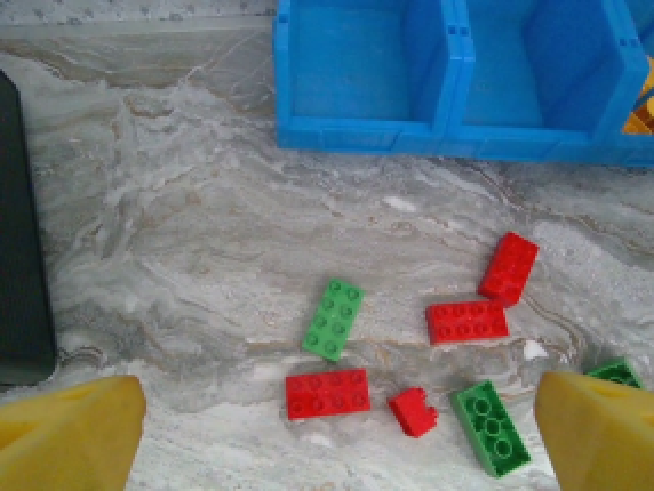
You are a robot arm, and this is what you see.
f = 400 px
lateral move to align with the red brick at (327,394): 0.007 m to the left
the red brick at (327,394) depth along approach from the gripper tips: 0.160 m
